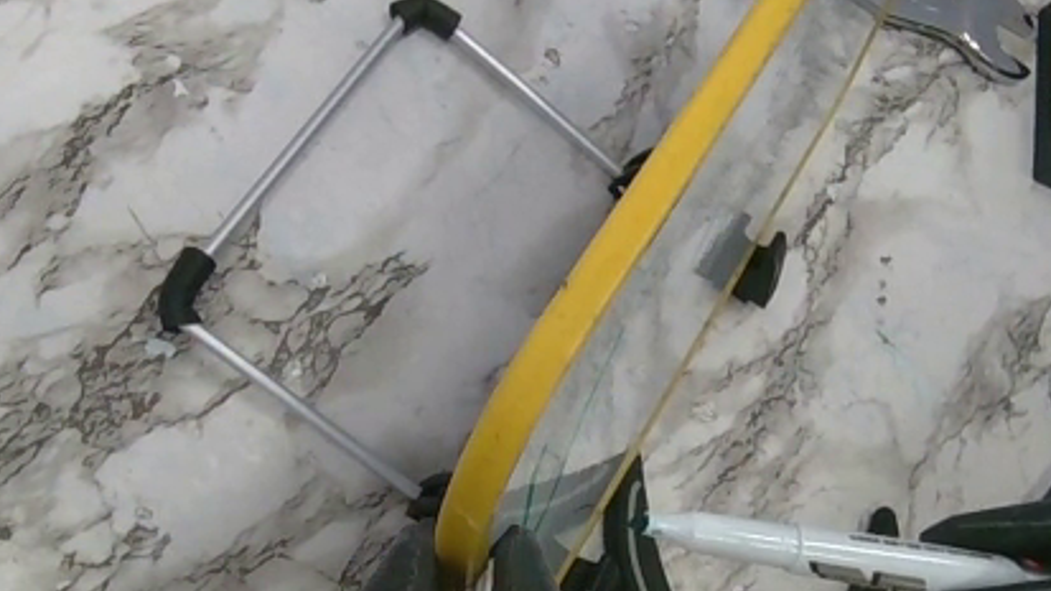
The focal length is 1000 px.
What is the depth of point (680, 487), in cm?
36.0
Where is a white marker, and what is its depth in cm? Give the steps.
Position in the image: (856, 559)
Edges: (645, 528), (1028, 583)
Size in the image = sqrt((1028 - 645)^2 + (583 - 528)^2) = 387 px
Actual size ≈ 7.6 cm
Depth = focal length * actual size / size in the image = 1000 * 7.6 / 387 = 19.6 cm
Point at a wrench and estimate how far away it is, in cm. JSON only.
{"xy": [970, 19], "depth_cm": 46.9}
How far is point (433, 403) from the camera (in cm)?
32.8
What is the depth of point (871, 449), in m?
0.40
